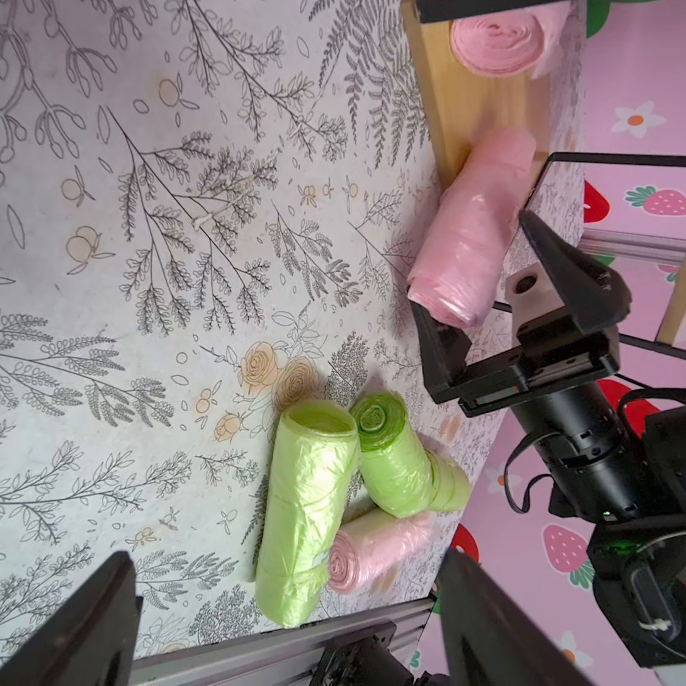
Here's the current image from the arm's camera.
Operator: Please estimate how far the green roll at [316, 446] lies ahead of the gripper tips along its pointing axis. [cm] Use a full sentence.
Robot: For the fingertips to be even with the green roll at [316, 446], the arm must advance 13 cm.
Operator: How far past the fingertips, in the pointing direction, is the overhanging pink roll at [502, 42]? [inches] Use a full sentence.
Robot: Measured along the approach axis, the fingertips are short of the overhanging pink roll at [502, 42] by 10 in.
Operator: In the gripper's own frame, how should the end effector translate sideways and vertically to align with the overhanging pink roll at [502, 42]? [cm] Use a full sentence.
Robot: To line the gripper up with the overhanging pink roll at [502, 42] in its own frame, it should move 14 cm to the right and 13 cm up.
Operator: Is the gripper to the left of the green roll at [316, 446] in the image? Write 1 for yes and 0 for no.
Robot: 1
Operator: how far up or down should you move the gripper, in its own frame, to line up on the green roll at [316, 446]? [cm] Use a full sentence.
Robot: The gripper's vertical error to the green roll at [316, 446], expressed in its own frame, is 8 cm down.
